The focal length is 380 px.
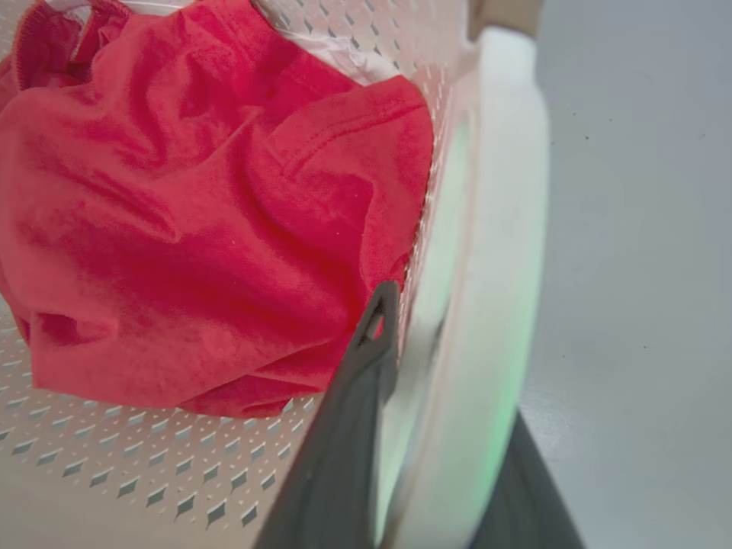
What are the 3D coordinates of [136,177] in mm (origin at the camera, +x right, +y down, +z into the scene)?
(-107, -46, 188)

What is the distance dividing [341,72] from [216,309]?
0.454ft

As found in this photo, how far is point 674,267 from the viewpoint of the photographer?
18.9cm

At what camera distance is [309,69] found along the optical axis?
206mm

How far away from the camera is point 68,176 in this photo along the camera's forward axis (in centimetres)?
19.4

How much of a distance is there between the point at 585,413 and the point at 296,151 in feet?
0.719

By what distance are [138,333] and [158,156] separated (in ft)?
0.276

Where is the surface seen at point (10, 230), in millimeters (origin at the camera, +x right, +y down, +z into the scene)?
(-166, -21, 189)

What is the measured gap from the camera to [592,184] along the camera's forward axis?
193 mm

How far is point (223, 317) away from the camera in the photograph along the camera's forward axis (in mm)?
186

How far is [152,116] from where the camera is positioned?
194 millimetres

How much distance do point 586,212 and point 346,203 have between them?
0.432 ft

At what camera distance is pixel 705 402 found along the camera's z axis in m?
0.195

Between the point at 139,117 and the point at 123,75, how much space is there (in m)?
0.022

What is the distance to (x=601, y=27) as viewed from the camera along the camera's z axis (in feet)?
0.591

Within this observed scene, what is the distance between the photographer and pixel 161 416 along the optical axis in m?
0.207

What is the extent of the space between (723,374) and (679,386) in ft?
0.083

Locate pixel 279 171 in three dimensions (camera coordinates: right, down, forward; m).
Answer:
(-0.041, -0.049, 0.187)
